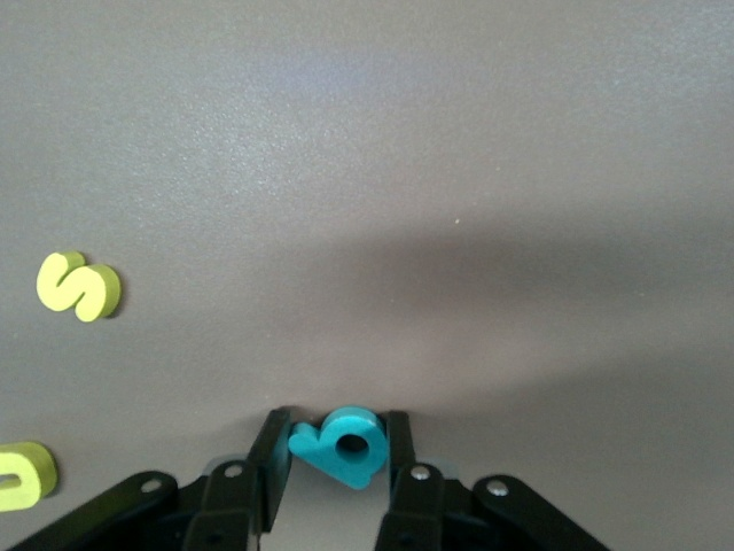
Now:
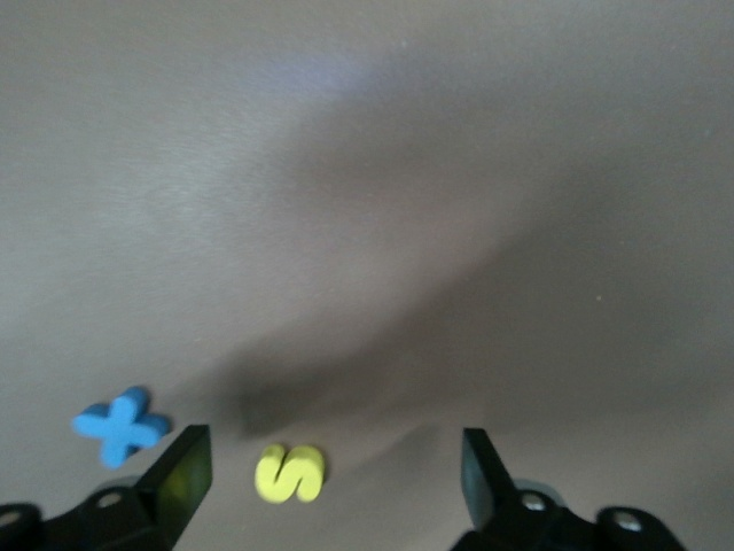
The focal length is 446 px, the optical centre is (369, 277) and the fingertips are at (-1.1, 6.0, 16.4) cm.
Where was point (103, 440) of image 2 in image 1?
out of view
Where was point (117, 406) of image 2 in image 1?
out of view
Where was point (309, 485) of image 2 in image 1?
[88, 302]
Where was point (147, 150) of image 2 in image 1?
out of view
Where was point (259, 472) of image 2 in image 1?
[44, 267]
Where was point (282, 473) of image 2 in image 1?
[67, 279]
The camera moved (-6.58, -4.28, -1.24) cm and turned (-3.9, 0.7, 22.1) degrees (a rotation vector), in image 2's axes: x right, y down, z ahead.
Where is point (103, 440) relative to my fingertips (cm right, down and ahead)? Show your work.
Same point in image 1: out of view, so can't triangulate
Depth by eye ≈ 16.1 cm
Right of the camera ≈ -9.7 cm
Down from the camera ≈ 6.0 cm
From the fingertips = (right, down, depth) − fingertips = (-9.7, 6.0, 16.1) − (-1.1, 6.0, 16.4) = (-8.6, 0.0, -0.3) cm
If I closed now, would that point be between the fingertips? no
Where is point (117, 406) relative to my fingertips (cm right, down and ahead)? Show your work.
Same point in image 1: out of view, so can't triangulate
Depth by eye ≈ 15.7 cm
Right of the camera = (x − centre x) × depth / focal length = (117 − 369) × 15.7 / 446 = -8.9 cm
Down from the camera = (y − centre y) × depth / focal length = (406 − 277) × 15.7 / 446 = 4.5 cm
From the fingertips = (right, down, depth) − fingertips = (-8.9, 4.5, 15.7) − (-1.1, 6.0, 16.4) = (-7.8, -1.5, -0.7) cm
If I closed now, would that point be between the fingertips? no
